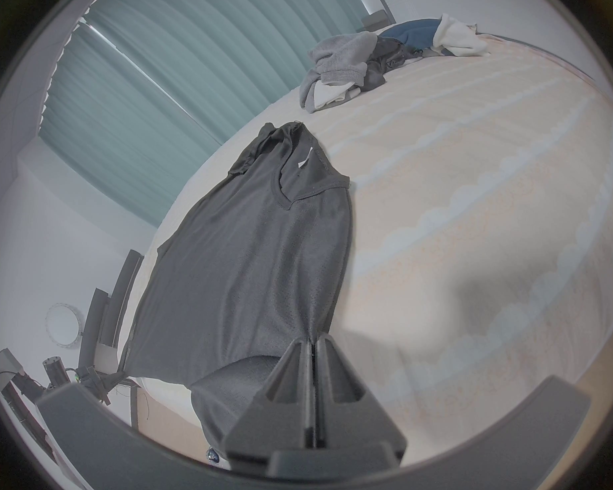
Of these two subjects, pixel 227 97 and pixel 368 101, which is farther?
pixel 227 97

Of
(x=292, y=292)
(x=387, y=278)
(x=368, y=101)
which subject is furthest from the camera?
(x=368, y=101)

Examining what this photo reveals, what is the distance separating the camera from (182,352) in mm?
164

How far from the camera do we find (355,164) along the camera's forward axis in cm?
16.4

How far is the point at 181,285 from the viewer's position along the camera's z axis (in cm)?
24.6

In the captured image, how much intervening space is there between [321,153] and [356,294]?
0.553ft

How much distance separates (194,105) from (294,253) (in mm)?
1779

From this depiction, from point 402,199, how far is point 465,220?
0.155 ft

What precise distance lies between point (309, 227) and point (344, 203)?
1.35 inches

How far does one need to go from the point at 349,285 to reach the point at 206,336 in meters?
0.157

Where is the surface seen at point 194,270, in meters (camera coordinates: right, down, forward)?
(-0.178, 0.040, 0.241)

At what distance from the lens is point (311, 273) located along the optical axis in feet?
0.384

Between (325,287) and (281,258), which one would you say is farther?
(281,258)

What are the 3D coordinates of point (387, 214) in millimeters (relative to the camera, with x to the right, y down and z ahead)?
(59, -22, 116)

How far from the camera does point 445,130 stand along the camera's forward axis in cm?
11.9

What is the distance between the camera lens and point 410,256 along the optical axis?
93mm

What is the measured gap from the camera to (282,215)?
173 mm

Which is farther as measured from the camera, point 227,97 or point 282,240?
point 227,97

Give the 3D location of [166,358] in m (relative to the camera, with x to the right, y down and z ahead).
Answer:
(-0.205, 0.163, 0.177)

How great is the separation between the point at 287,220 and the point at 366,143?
0.410 ft

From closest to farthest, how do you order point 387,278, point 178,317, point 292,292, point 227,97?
point 387,278 < point 292,292 < point 178,317 < point 227,97

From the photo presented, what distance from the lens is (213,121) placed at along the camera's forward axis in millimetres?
1204

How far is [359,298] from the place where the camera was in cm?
9.9
